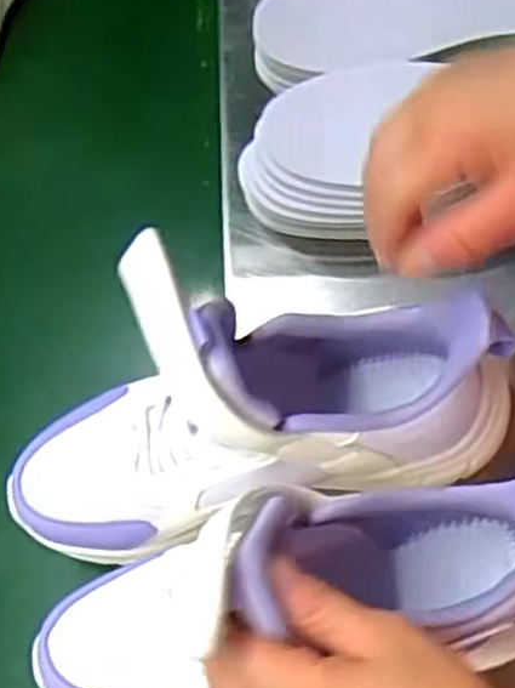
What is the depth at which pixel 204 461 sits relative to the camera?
15.22 inches

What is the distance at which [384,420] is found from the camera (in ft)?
1.21

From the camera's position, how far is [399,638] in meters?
0.29

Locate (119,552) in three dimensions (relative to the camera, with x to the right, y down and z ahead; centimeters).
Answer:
(-7.0, 10.8, 43.9)

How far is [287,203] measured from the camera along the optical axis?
1.614 feet

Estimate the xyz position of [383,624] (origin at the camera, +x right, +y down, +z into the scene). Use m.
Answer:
(0.045, 0.099, 0.294)

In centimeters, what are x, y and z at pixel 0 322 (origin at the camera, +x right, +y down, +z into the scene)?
(-16.7, -1.1, 58.9)

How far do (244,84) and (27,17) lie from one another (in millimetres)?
196

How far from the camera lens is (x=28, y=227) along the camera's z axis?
2.030ft

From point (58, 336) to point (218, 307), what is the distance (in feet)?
0.80

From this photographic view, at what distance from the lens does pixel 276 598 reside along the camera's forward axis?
29.9 cm

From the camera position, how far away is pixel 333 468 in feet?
1.28

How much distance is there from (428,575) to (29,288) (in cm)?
32.6

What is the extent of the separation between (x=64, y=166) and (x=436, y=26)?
0.914 ft

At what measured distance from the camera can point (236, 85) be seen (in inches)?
22.70

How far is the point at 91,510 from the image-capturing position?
0.41 meters
